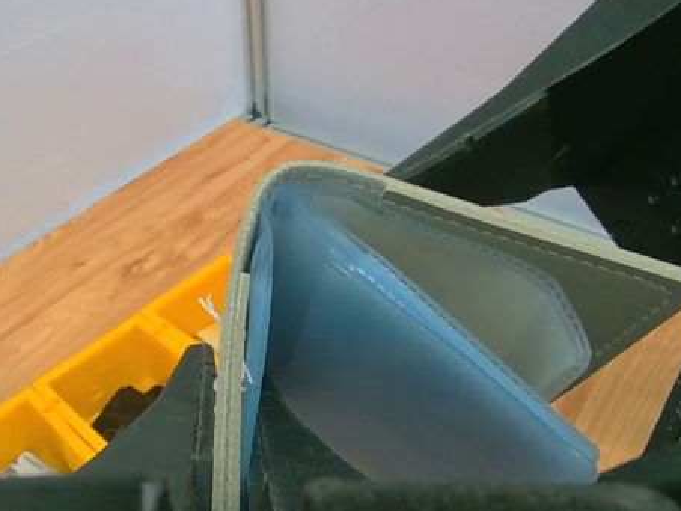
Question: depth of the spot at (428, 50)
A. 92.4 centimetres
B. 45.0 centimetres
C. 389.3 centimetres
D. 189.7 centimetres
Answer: A.

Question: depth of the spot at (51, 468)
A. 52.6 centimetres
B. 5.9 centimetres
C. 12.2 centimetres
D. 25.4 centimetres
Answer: A.

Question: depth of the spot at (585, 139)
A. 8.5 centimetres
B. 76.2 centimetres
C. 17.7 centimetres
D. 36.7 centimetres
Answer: C.

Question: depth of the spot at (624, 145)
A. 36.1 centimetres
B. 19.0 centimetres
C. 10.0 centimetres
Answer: B.

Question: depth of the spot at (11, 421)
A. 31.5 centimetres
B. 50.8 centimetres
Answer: B.

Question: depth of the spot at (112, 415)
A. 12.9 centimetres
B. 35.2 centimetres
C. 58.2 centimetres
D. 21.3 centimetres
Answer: C.

